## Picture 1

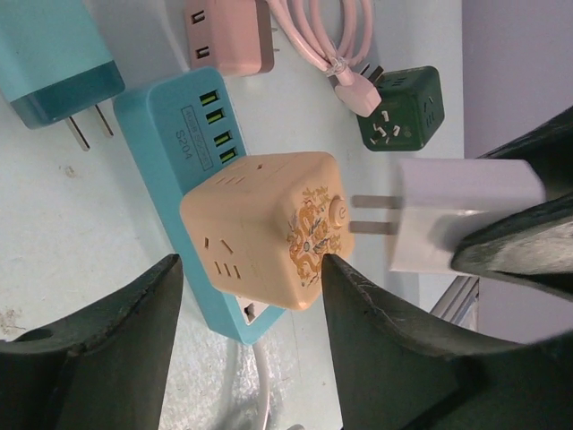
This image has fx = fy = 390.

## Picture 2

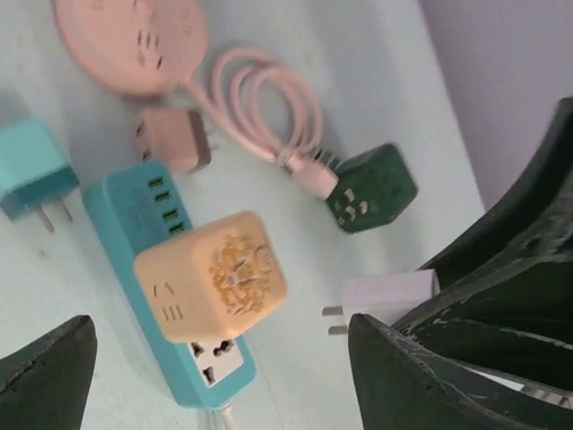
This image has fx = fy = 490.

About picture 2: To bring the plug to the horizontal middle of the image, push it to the right.
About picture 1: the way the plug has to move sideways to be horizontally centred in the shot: right.
